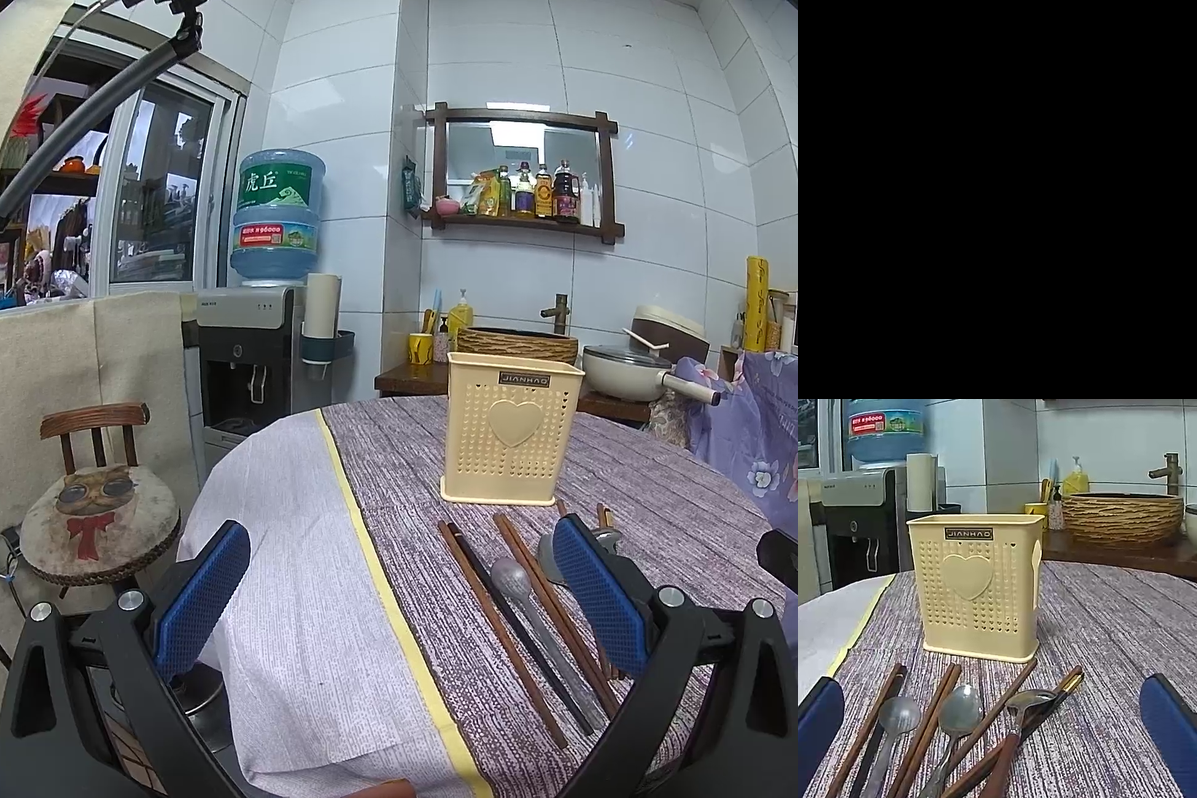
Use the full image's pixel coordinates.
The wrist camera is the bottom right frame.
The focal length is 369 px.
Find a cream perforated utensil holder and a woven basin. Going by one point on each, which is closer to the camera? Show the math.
Cream perforated utensil holder: at (980, 588), depth ≈ 38.6 cm
Woven basin: at (1123, 516), depth ≈ 90.9 cm
Comparison: 38.6 < 90.9
Closer to the camera: cream perforated utensil holder
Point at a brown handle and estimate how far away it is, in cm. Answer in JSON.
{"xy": [1004, 761], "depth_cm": 23.2}
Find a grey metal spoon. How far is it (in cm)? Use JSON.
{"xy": [881, 761], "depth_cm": 24.2}
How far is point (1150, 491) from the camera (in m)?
1.23
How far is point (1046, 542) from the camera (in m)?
1.11
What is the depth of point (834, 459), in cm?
121.4
